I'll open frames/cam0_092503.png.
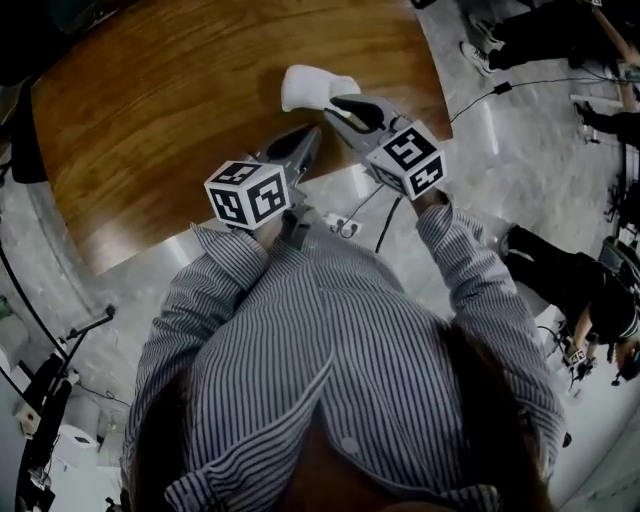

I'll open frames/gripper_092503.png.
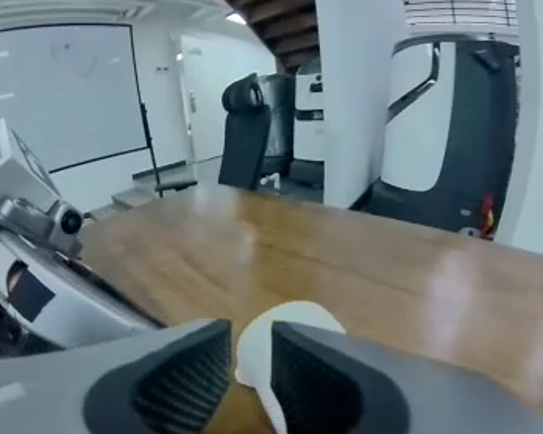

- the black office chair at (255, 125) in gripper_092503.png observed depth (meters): 0.9
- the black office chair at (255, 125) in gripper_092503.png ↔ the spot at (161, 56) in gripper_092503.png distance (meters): 3.0
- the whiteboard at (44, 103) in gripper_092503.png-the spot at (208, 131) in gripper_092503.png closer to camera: whiteboard at (44, 103) in gripper_092503.png
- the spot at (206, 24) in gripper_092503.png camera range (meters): 3.1
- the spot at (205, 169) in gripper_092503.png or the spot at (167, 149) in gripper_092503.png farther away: spot at (205, 169) in gripper_092503.png
